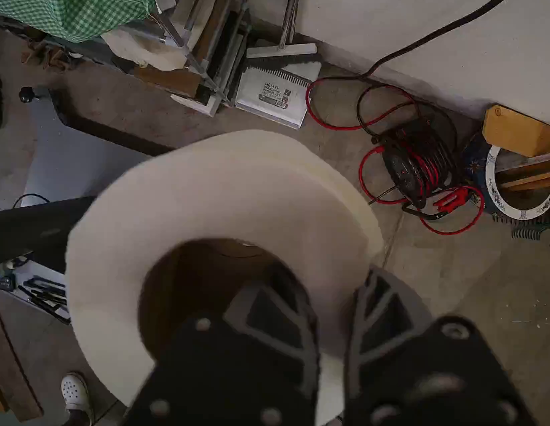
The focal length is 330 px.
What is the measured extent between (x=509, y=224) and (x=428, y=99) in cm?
70.7

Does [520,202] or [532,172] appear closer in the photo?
[532,172]

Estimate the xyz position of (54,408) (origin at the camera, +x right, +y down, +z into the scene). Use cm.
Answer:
(-102.4, 90.6, 140.3)

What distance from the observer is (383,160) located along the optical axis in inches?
48.37

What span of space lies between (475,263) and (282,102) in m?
1.108

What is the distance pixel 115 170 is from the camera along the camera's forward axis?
46.58 inches

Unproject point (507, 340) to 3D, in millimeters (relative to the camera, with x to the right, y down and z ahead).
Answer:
(1112, 655, 1408)

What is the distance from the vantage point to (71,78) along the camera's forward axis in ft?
3.992

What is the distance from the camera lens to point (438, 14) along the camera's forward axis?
2.065 feet

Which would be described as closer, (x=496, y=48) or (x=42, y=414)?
(x=496, y=48)

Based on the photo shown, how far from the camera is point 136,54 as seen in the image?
63.9 centimetres

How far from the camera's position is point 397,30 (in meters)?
0.768

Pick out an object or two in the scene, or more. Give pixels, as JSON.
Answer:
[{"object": "white paper roll", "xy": [223, 190]}]

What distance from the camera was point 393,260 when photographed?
1.343 m

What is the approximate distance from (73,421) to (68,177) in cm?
100.0

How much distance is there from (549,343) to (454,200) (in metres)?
1.187

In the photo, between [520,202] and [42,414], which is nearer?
[520,202]

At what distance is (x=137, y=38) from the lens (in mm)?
603
